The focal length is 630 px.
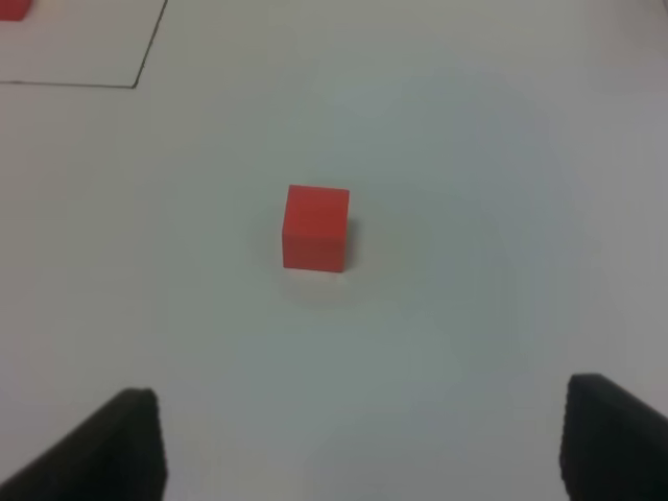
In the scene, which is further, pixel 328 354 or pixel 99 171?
pixel 99 171

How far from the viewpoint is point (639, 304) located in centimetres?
41.1

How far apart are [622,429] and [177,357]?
0.312 m

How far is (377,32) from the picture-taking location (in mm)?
582

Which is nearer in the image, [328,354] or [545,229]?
[328,354]

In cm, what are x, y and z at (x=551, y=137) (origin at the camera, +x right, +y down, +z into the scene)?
(17.0, -9.0, 50.5)

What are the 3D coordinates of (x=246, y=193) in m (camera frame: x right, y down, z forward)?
(-0.064, -0.041, 0.456)

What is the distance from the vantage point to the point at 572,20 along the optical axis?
1.984ft

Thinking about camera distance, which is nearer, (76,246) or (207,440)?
(207,440)

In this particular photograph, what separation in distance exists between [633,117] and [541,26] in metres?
0.135

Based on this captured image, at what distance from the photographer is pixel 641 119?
1.712 ft

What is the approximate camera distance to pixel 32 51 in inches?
21.36

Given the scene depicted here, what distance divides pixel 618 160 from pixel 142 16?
42.6 centimetres

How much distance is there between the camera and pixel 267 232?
0.436m

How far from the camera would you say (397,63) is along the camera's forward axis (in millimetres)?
556

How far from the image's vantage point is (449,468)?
0.343 metres

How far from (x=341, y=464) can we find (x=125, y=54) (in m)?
0.393

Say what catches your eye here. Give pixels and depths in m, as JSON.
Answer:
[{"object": "red block", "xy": [315, 229], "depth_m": 0.393}]
